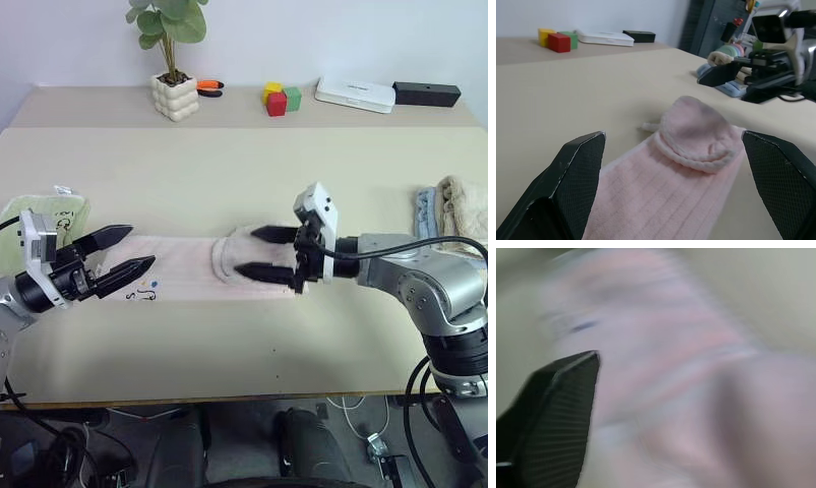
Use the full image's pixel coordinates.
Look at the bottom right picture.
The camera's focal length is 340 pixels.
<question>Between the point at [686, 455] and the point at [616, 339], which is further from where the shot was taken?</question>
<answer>The point at [616, 339]</answer>
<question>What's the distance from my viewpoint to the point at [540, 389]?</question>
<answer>7.2 centimetres</answer>
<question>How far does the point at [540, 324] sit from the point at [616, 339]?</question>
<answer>8.4 centimetres</answer>
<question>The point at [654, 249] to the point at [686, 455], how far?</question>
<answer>21.9 centimetres</answer>
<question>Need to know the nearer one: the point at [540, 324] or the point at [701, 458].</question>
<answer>The point at [701, 458]</answer>
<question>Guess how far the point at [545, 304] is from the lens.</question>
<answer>32.0 centimetres</answer>
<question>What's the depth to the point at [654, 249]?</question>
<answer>32.7 centimetres</answer>
